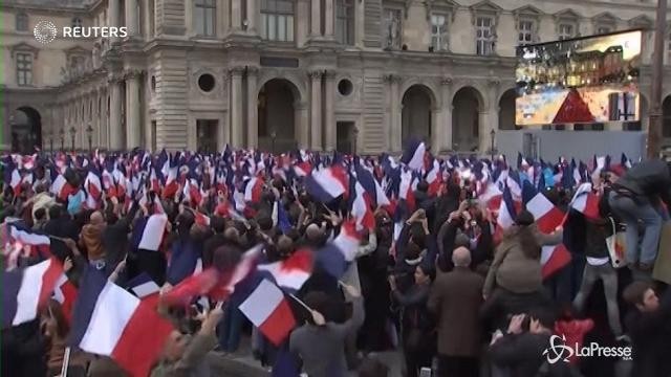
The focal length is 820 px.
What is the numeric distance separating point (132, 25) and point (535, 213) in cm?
4665

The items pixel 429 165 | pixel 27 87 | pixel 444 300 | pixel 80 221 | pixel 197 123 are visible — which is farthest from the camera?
pixel 27 87

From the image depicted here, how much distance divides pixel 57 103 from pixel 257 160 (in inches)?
2314

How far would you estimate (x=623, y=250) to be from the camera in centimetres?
873

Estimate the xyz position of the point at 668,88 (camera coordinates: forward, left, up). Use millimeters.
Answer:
(65062, -26399, 7941)

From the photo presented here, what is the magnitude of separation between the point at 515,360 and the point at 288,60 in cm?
4470

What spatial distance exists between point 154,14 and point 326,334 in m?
45.6

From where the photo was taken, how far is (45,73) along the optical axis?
260 feet

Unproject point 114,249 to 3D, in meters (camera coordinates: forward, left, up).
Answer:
(10.95, 2.94, -0.82)

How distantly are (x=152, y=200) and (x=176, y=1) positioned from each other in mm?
34971

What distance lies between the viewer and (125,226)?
1107cm

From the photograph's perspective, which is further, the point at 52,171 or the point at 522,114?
the point at 522,114

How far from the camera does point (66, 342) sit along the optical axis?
6.75m

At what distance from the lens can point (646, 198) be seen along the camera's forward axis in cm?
827

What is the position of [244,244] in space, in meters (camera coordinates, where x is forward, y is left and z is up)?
(9.99, 1.10, -0.68)

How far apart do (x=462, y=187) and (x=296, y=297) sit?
25.1 ft

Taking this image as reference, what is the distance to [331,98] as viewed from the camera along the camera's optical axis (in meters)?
50.3

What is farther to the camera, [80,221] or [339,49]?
[339,49]

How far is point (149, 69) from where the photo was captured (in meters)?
49.8

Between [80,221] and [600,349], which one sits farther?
[80,221]

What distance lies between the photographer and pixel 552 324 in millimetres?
6395

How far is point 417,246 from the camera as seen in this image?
9414mm

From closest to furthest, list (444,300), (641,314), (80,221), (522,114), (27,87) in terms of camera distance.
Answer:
(641,314)
(444,300)
(80,221)
(522,114)
(27,87)
